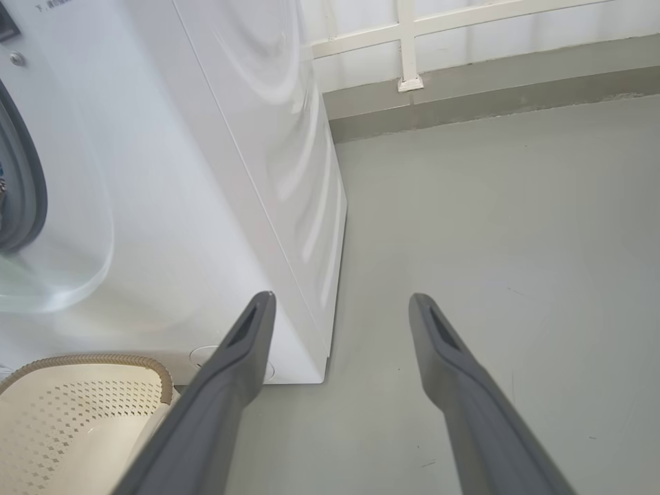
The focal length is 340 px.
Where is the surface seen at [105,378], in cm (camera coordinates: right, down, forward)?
(-28.6, 16.8, 42.3)

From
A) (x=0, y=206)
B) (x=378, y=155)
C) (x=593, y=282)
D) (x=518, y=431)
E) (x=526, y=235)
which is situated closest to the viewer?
(x=518, y=431)

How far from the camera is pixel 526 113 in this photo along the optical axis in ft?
2.681

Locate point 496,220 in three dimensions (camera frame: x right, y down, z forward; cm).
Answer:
(29.3, -4.7, 58.1)

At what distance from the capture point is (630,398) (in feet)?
1.106

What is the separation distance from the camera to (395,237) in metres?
0.610

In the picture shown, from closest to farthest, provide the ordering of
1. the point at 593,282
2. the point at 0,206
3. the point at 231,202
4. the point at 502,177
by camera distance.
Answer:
the point at 231,202 → the point at 0,206 → the point at 593,282 → the point at 502,177

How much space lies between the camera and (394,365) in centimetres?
43.5

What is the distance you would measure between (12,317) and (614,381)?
2.268ft

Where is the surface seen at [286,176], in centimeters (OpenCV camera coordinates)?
(-4.5, -7.5, 35.9)

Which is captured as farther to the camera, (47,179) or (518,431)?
(47,179)

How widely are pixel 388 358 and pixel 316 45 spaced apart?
2.539 ft

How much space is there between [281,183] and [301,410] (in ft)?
0.929

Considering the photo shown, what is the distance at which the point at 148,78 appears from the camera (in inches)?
7.24

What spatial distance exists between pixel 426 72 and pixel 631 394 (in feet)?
3.006

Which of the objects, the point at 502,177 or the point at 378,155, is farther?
the point at 378,155

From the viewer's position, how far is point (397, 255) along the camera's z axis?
0.579m

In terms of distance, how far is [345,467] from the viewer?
0.362 m

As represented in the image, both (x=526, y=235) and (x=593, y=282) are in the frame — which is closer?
(x=593, y=282)

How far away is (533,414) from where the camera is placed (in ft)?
1.156

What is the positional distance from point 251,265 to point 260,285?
1.00 inches

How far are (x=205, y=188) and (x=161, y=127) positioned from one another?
0.046 metres

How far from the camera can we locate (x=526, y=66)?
859mm
